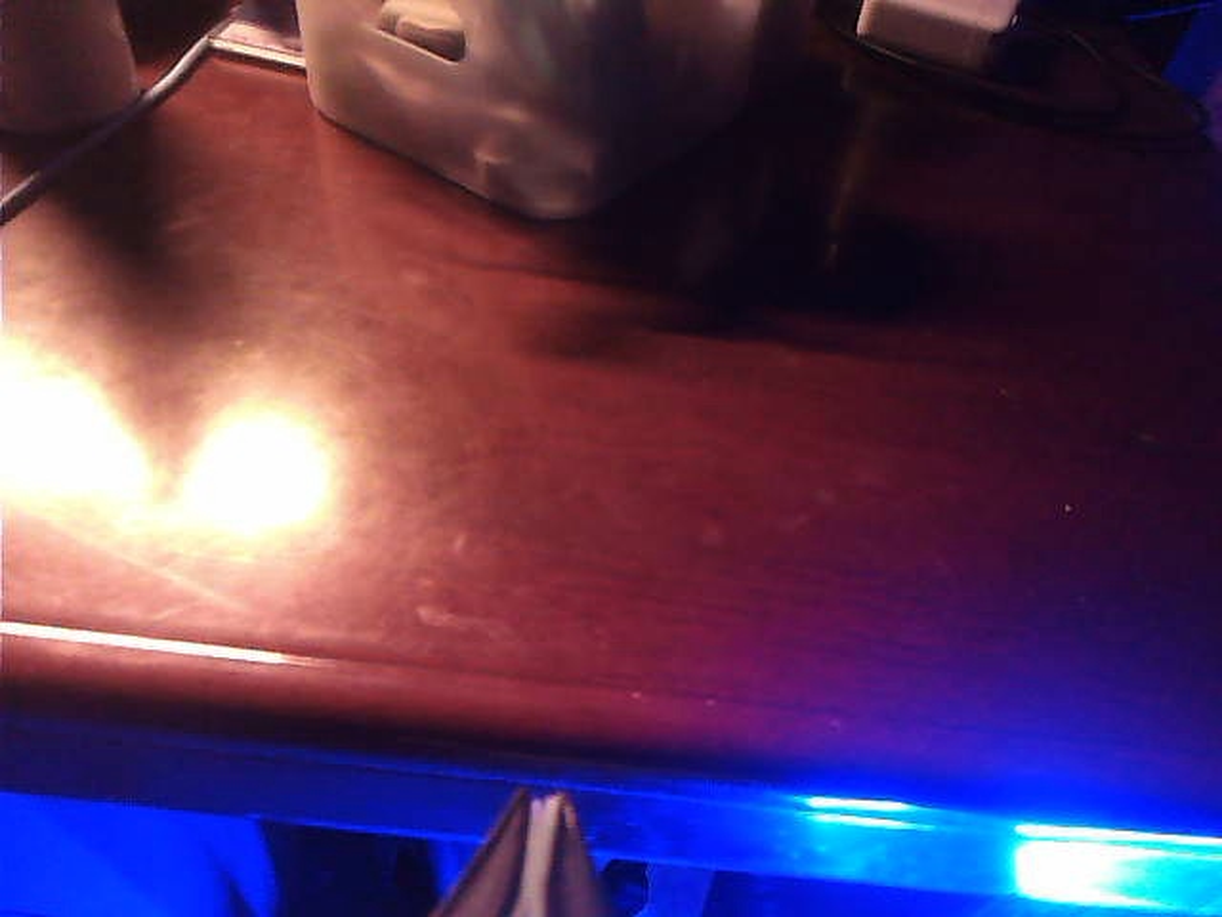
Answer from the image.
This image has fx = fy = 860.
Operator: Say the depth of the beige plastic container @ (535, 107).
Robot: 30.8 cm
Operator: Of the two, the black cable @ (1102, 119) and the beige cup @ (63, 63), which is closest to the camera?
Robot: The beige cup
